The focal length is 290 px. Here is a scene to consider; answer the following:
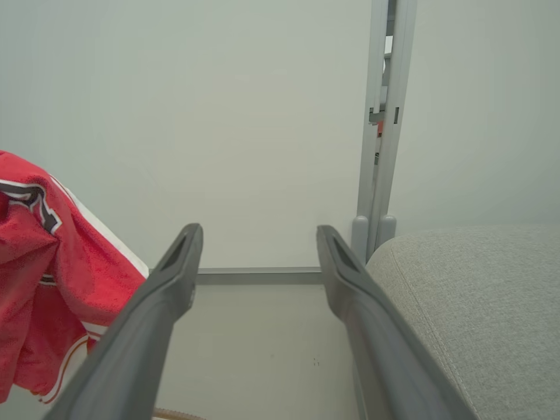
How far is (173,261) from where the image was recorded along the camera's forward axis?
91 mm

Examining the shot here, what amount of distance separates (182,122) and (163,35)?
17.7cm

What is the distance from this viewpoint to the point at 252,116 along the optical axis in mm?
626

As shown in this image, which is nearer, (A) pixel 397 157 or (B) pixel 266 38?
(B) pixel 266 38

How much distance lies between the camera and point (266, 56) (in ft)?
1.891

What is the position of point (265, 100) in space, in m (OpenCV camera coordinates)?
(-0.032, -0.237, 0.612)

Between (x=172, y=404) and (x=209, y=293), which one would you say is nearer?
(x=172, y=404)

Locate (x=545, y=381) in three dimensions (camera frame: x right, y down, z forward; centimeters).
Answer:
(20.8, 13.4, 23.2)

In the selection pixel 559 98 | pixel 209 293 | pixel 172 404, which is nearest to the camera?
pixel 172 404

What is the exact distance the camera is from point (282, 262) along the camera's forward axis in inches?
31.13

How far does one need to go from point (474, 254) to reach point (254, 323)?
509mm

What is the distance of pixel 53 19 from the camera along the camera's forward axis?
526 millimetres

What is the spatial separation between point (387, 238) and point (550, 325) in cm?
46.6

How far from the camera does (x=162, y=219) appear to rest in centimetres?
73.2

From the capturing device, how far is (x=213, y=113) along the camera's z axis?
2.037 feet

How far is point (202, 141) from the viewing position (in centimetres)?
64.6

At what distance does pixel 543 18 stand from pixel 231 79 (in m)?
0.600

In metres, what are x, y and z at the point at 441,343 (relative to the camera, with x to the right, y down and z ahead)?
(0.158, 0.132, 0.293)

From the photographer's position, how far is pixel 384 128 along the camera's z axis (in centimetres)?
64.1

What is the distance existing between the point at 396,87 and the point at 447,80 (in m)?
0.097

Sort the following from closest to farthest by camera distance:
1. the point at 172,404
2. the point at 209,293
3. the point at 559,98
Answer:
the point at 172,404, the point at 559,98, the point at 209,293

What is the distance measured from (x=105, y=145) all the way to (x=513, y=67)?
88.7cm

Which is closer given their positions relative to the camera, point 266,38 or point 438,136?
point 266,38
